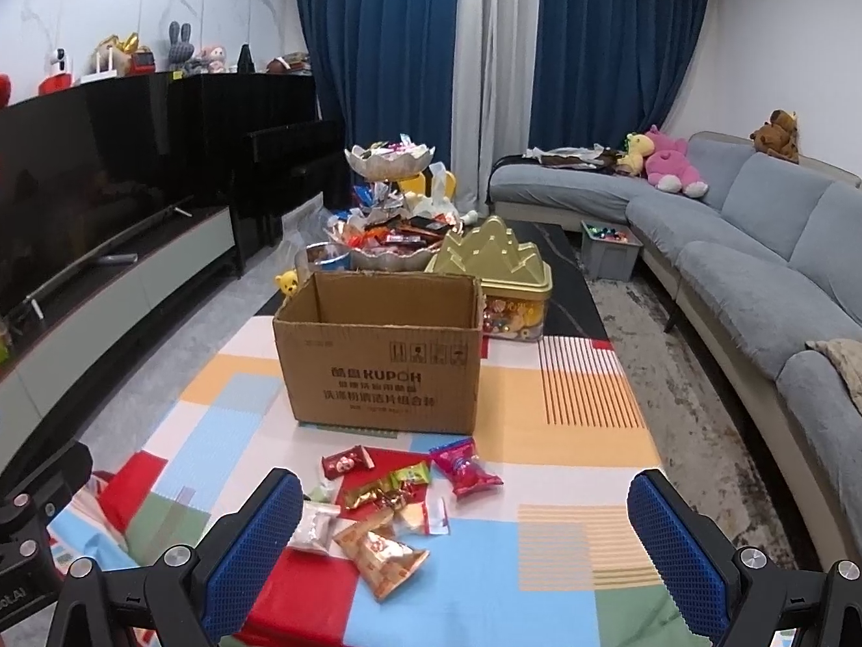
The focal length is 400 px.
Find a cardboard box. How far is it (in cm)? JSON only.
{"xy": [385, 352], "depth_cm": 41.1}
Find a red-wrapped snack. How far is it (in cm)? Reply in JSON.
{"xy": [457, 460], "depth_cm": 41.5}
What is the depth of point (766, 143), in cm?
145.7
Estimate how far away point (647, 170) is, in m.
2.207
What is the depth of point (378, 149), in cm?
77.3
